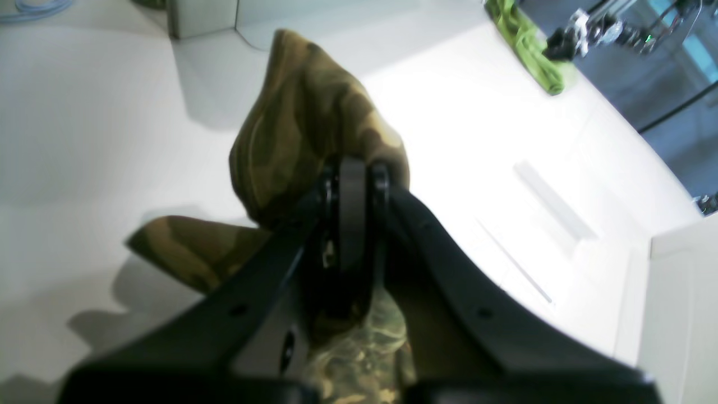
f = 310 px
Guess how far the point at (421, 237) is from the lens. 0.078 m
the depth at the point at (585, 216)? 0.738 m
Given 0.41 m, is the point at (515, 125) nearer the camera than that? True or false? False
For this image, determine the depth of the point at (612, 184). 0.892 m
Estimate the camera's range to the point at (633, 131). 1.160 m
